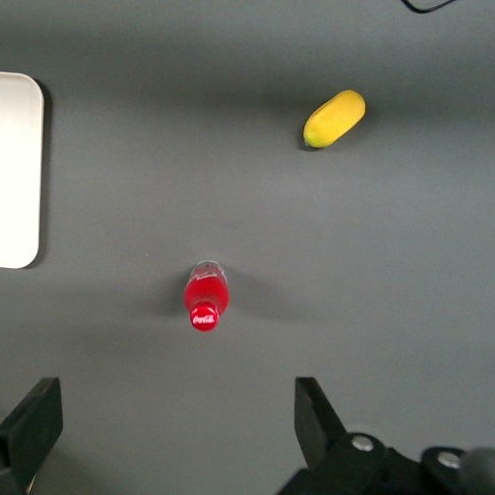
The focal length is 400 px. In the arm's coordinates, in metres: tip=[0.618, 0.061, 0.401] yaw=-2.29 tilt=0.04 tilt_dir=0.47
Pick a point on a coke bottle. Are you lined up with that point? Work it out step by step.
Coke bottle: at (206, 297)
Where the gripper would land: (203, 252)
Error right in the image ≈ 0.008 m
Error up in the image ≈ -0.024 m
Image right, in the arm's axes = (cos(yaw), sin(yaw)) = (cos(-2.29), sin(-2.29)) = (-0.659, -0.752)
Image up, in the arm's axes = (-sin(yaw), cos(yaw)) = (0.752, -0.659)
Move = error right · image right + error up · image up = 0.008 · (-0.659, -0.752) + (-0.024) · (0.752, -0.659) = (-0.023, 0.010) m
New position = tip + move = (0.618, 0.061) + (-0.023, 0.010) = (0.595, 0.071) m
Distance to move = √((-0.023)² + 0.010²) = 0.025 m
Lined up (within 0.02 m)? 0.025 ≥ 0.02, so no
